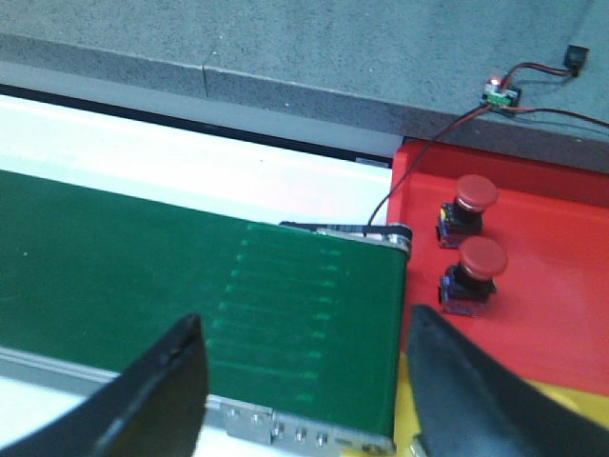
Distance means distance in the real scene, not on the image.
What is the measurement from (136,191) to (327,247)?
23.8 centimetres

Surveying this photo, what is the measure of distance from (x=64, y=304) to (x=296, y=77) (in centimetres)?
30.1

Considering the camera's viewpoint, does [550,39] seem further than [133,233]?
Yes

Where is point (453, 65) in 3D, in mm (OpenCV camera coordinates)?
(165, -165, 511)

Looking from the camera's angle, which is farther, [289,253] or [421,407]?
[289,253]

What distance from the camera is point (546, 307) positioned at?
43.5cm

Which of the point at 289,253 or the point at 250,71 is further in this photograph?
the point at 250,71

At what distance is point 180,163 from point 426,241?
0.931 ft

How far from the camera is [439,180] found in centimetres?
53.1

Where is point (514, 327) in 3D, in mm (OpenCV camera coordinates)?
(190, 98, 422)

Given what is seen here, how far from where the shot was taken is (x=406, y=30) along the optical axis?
1.807 feet

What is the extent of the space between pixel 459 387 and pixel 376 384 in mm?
247

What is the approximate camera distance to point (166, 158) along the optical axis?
0.537 meters

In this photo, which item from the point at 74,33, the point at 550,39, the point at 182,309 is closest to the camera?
the point at 182,309

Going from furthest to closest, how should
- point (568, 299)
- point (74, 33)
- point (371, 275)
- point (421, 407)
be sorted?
point (74, 33)
point (568, 299)
point (371, 275)
point (421, 407)

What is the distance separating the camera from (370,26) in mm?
553

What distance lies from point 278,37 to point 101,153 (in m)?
0.240

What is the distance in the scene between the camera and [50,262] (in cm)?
36.2

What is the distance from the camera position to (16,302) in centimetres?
34.0

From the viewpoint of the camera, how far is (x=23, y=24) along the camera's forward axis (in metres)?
0.524

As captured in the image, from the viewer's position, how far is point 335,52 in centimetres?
51.5

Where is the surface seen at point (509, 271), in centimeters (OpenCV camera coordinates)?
(20.3, 5.3, 45.9)

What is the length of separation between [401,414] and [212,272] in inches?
7.28
